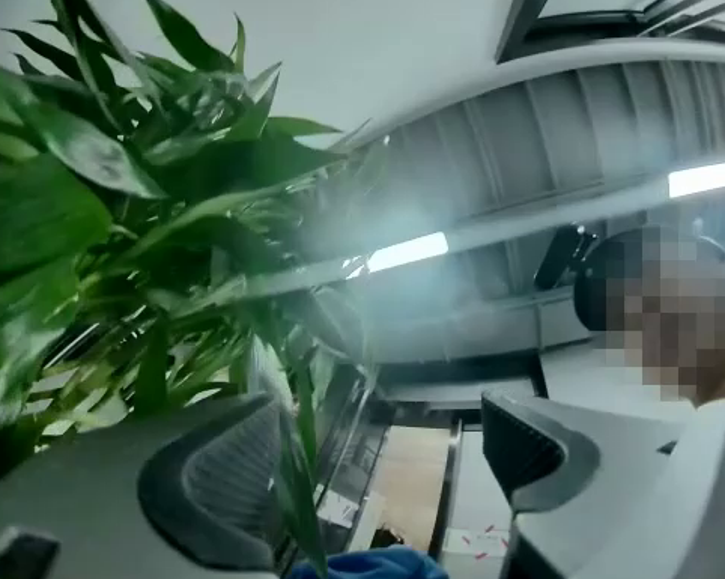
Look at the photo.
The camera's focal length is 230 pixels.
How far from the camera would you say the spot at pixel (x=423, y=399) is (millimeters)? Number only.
2541

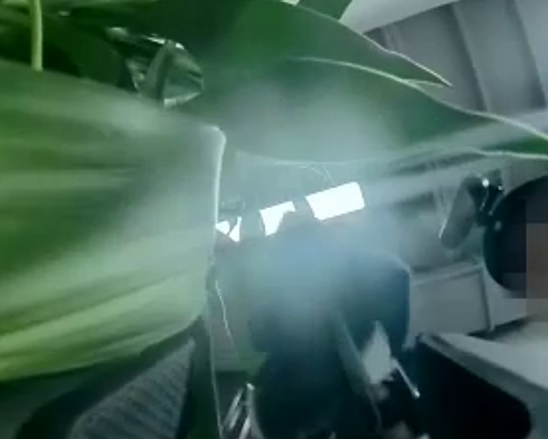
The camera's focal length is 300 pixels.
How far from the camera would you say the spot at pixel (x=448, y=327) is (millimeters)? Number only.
1999

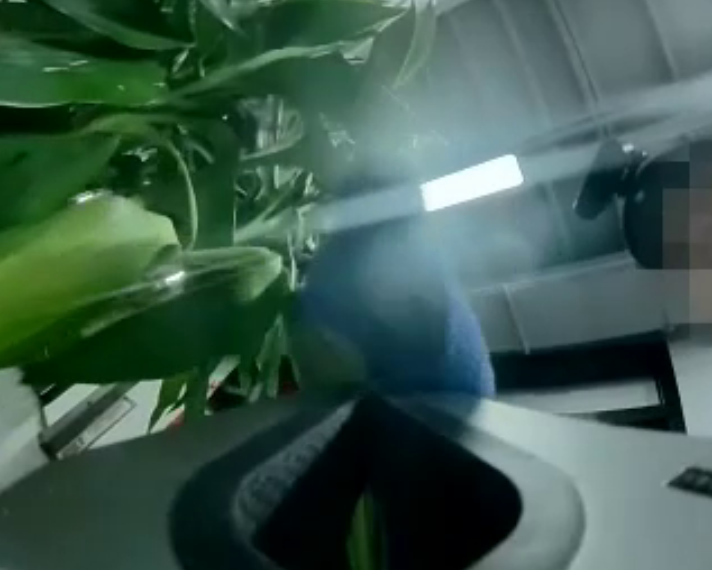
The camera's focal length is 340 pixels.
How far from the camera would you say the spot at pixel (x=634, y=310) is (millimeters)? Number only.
1818

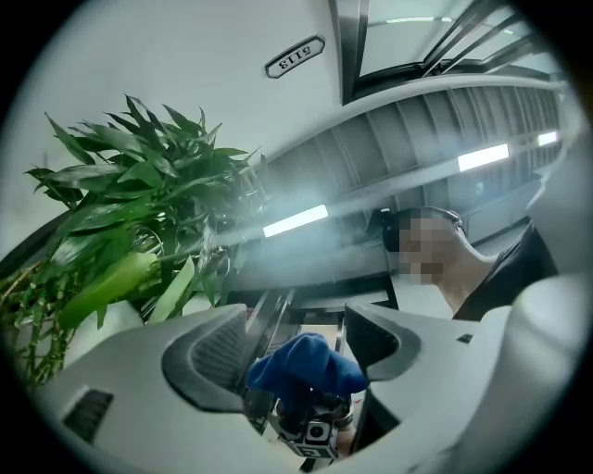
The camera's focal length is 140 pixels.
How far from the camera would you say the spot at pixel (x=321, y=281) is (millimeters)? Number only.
2634

